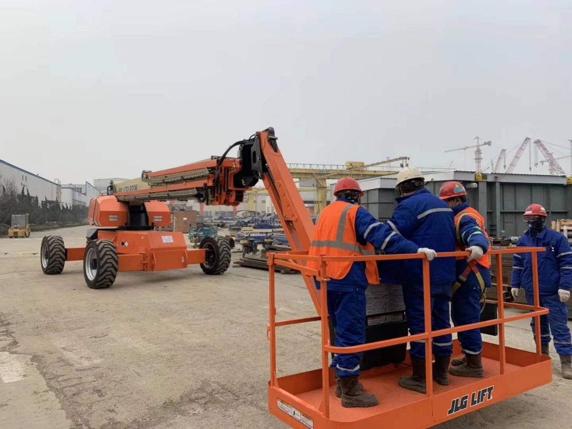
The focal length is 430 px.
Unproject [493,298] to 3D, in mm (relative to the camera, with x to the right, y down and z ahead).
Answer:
(4086, 1662, 8461)

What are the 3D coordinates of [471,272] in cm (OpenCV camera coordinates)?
(169, 53, 391)

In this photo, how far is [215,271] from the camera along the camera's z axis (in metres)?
12.9

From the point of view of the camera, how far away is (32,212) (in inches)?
2146

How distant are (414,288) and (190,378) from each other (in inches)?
112

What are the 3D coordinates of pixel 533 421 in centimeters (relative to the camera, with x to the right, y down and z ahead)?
(222, 186, 384)

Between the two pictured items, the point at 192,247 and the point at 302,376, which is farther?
the point at 192,247

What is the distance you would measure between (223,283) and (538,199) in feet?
33.1

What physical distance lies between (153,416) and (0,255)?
2016 cm

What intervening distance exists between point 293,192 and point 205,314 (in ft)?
11.7

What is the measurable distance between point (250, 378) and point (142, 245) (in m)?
7.59

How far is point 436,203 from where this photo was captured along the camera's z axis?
145 inches

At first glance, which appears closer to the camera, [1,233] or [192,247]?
[192,247]

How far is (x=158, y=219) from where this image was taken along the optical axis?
1290 centimetres

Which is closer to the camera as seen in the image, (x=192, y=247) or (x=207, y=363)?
(x=207, y=363)

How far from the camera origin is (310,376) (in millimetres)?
3840

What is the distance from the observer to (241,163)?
7156 millimetres

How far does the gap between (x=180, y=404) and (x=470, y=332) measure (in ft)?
9.43

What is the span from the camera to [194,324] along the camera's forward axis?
7.34m

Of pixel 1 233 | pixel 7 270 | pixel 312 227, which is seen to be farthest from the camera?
pixel 1 233

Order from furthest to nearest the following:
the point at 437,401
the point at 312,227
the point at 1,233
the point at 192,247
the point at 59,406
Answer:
the point at 1,233
the point at 192,247
the point at 312,227
the point at 59,406
the point at 437,401

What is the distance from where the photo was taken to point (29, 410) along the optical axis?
4.11 m

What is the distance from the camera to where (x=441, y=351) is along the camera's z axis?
144 inches
